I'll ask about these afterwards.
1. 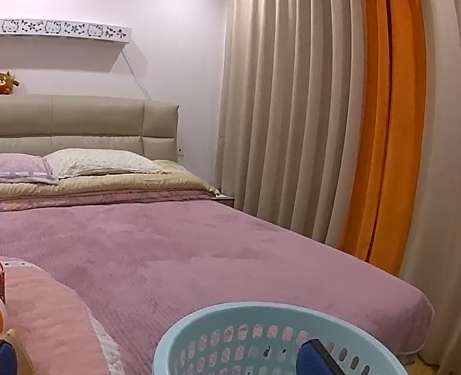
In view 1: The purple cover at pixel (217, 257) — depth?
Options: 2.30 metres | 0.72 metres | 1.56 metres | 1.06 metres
1.06 metres
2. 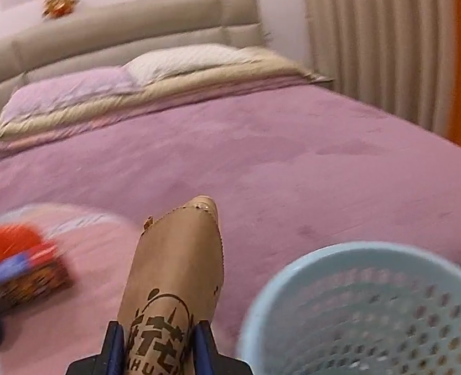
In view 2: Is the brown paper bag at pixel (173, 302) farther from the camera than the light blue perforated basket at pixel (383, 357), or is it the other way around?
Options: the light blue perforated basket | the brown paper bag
the light blue perforated basket
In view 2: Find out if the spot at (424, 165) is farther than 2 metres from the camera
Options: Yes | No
No
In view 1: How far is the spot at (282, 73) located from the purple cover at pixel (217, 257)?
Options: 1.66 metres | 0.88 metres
1.66 metres
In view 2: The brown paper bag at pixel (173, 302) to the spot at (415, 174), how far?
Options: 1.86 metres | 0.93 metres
0.93 metres
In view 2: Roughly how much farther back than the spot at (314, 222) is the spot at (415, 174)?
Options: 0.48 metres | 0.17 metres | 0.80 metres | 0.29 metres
0.17 metres
